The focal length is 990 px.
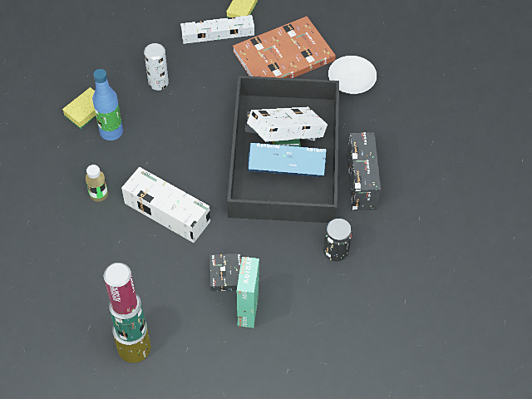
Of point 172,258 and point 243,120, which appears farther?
point 243,120

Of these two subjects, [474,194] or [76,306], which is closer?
[76,306]

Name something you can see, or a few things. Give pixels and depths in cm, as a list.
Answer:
- box (166, 204): 234.6 cm
- bowl (352, 74): 264.9 cm

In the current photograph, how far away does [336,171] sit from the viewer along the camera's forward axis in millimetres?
2400

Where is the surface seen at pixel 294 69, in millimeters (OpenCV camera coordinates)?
(76, -344, 2633)

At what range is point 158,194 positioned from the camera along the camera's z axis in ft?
7.743

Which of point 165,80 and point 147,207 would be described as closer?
point 147,207

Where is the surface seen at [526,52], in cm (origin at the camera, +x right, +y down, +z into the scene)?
(70.8, -39.9, 270.2)

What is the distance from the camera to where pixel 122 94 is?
8.555 feet

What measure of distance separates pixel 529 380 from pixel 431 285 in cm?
30.6

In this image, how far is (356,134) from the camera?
2433 millimetres

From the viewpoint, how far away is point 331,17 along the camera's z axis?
108.58 inches

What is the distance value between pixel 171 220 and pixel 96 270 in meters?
0.210

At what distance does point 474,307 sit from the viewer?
7.541 ft

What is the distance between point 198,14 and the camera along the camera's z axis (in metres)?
2.757

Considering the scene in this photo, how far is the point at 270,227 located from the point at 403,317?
386 millimetres

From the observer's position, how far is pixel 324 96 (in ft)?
8.515

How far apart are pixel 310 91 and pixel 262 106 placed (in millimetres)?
132
